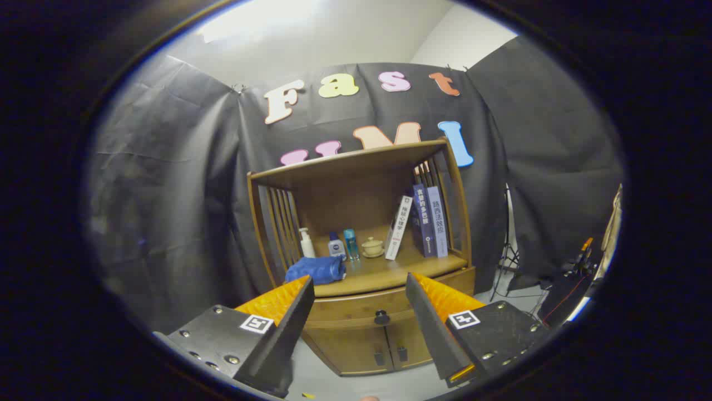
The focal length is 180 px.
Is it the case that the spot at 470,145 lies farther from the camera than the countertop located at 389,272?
Yes.

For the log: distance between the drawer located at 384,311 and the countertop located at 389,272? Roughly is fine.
Around 14 centimetres.

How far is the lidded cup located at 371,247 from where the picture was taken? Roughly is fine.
Around 66 centimetres.

